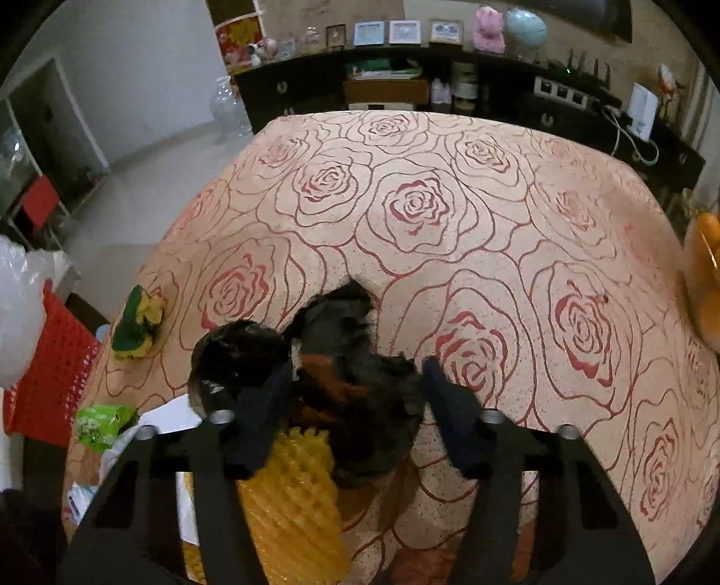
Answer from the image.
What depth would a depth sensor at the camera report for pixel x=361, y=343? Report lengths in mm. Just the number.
95
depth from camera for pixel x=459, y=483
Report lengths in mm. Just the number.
110
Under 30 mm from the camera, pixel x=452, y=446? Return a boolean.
false
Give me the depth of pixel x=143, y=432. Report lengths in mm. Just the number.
57
